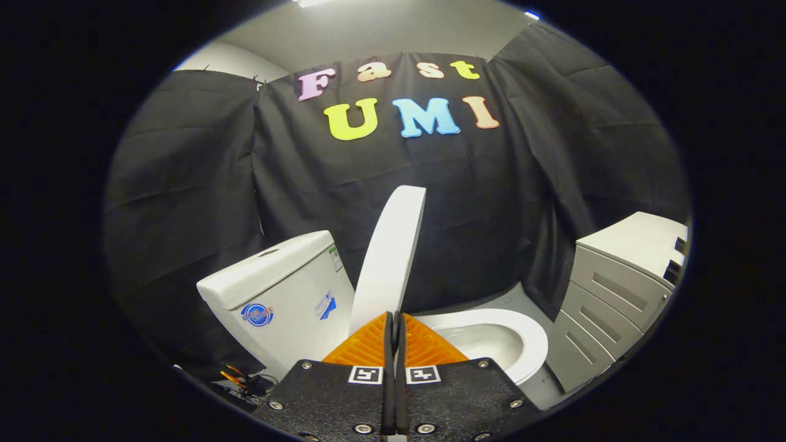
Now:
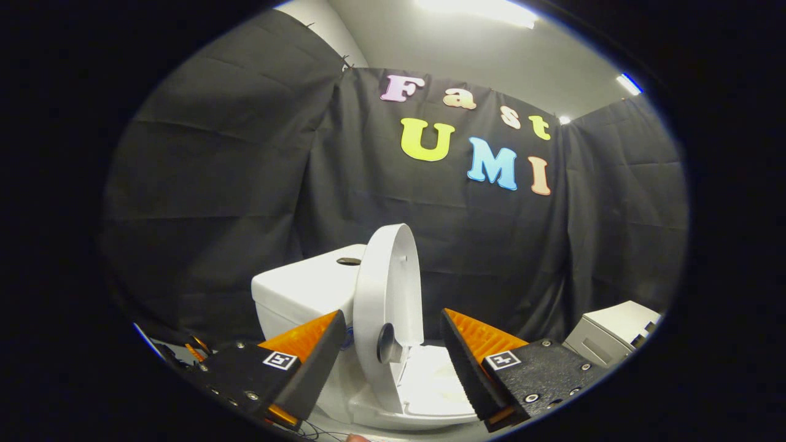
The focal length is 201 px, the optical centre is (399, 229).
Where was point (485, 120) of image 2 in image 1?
[404, 81]
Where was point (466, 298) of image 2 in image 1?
[454, 256]
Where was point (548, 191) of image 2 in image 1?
[496, 123]
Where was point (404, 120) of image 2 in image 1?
[326, 110]
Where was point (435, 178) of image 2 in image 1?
[373, 150]
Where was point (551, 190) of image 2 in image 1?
[500, 121]
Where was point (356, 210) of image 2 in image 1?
[312, 207]
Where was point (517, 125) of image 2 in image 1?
[440, 75]
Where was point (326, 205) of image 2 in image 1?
[285, 212]
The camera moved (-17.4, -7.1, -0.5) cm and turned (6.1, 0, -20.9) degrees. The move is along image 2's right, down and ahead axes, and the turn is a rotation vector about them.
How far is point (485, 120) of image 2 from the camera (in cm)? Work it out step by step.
In image 1: (404, 81)
Lens distortion: too large to triangulate
Depth by eye ≈ 105.9 cm
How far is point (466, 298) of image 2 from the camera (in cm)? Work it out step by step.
In image 1: (454, 256)
Lens distortion: too large to triangulate
Depth by eye ≈ 101.7 cm
